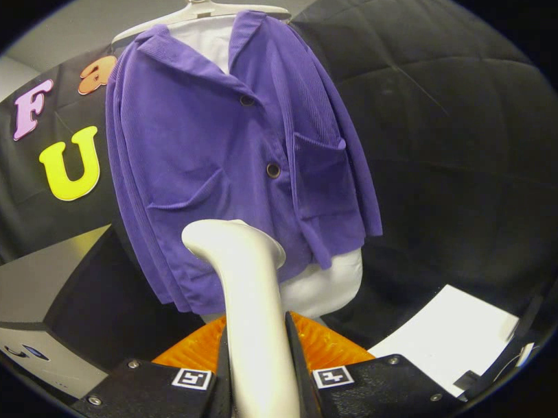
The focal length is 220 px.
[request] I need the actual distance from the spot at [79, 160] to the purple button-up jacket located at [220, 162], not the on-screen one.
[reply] 82.1 centimetres
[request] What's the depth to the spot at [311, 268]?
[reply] 36.4 centimetres
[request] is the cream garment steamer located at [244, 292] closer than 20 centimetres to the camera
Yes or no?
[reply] yes
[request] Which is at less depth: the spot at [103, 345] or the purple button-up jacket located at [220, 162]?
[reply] the spot at [103, 345]
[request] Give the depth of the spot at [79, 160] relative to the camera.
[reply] 63.7 centimetres
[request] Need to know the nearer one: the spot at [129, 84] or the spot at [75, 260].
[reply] the spot at [75, 260]
